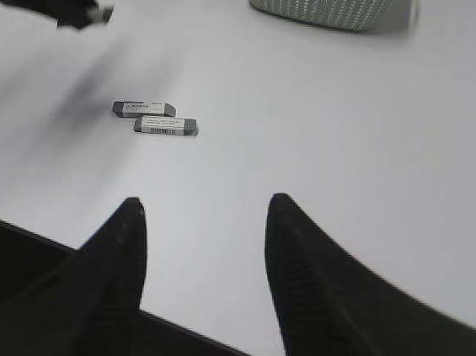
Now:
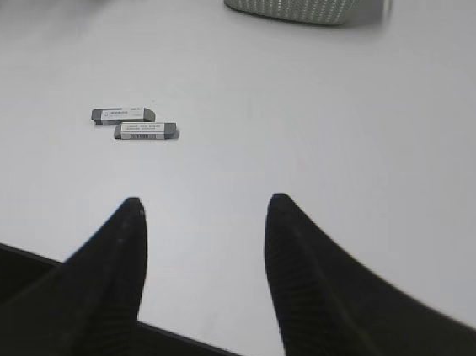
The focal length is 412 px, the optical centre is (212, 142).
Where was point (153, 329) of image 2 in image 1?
[165, 323]
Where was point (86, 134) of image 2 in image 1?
[106, 125]
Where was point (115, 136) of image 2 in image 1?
[135, 129]
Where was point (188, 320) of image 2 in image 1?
[198, 316]
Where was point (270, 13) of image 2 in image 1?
[295, 15]
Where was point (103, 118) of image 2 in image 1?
[124, 110]
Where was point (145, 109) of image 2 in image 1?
[166, 104]
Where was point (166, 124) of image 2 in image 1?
[186, 121]
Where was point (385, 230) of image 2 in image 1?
[400, 240]
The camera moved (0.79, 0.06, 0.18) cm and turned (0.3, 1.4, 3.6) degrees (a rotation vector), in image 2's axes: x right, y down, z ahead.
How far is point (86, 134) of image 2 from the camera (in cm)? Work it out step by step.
Same point in image 1: (106, 125)
Lens distortion: small
Without the rotation = (106, 125) rotated by (-0.3, -1.4, -3.6) degrees = (94, 134)
Parallax in x = 94 − 86 = 8 px, too small to triangulate
Depth ≈ 42.4 cm
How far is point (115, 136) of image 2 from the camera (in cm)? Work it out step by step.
Same point in image 1: (135, 129)
Lens distortion: small
Without the rotation = (135, 129) rotated by (-0.3, -1.4, -3.6) degrees = (124, 136)
Parallax in x = 124 − 115 = 9 px, too small to triangulate
Depth ≈ 41.7 cm
